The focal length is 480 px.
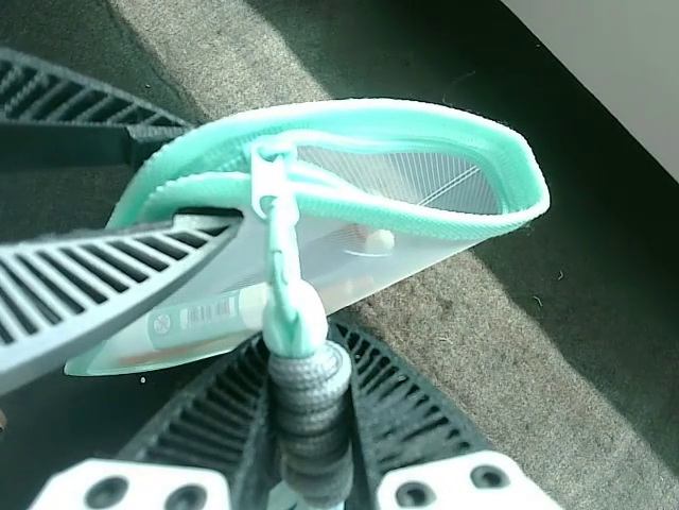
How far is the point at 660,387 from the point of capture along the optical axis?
0.369 meters

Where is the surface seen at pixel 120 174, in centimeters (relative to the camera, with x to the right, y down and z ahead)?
(-15.5, -5.3, 35.1)

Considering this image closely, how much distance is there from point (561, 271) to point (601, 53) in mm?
181

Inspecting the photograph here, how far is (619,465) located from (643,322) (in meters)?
0.114

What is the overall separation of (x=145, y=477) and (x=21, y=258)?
0.054m

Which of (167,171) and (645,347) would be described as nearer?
(167,171)

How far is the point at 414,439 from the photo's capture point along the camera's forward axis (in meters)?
0.087

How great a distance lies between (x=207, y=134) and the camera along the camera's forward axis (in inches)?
4.83

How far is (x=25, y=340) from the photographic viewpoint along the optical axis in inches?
3.58

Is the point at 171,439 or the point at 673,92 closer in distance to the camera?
the point at 171,439

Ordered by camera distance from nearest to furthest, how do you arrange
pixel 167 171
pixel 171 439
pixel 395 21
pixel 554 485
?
pixel 171 439, pixel 167 171, pixel 554 485, pixel 395 21

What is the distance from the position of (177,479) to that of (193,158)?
3.13 inches

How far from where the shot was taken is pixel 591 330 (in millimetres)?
375

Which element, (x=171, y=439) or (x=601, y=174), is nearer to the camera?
(x=171, y=439)

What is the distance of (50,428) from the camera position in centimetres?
28.7

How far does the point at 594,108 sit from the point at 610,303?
0.187 m

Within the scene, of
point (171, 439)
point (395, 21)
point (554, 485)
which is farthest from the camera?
point (395, 21)

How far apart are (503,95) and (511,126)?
33mm

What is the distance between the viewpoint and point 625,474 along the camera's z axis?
0.340 meters

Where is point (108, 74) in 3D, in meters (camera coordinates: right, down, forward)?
(-0.177, -0.135, 0.380)

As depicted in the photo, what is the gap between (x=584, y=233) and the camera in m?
0.406

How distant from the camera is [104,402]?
11.70 inches

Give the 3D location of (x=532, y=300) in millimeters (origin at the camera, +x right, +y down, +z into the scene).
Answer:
(154, 41, 376)
